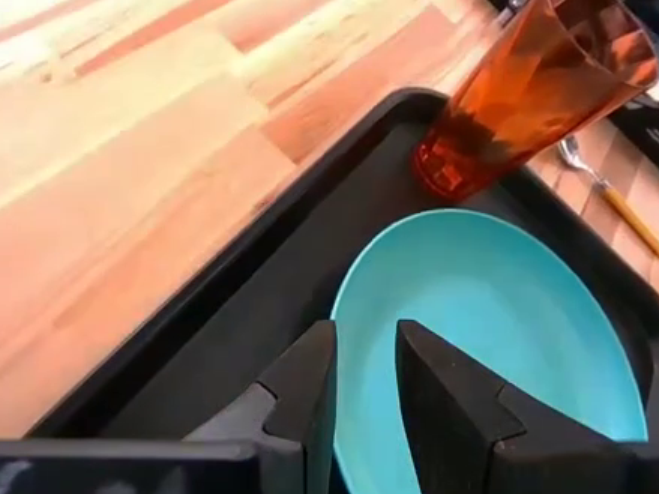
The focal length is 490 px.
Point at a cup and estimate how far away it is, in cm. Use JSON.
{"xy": [569, 65], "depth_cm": 27.2}
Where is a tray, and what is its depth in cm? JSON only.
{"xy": [215, 335], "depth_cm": 27.8}
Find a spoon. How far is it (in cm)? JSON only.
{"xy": [569, 152], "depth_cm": 50.1}
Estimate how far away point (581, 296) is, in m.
0.377
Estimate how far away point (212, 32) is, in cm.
36.8
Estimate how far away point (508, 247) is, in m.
0.371
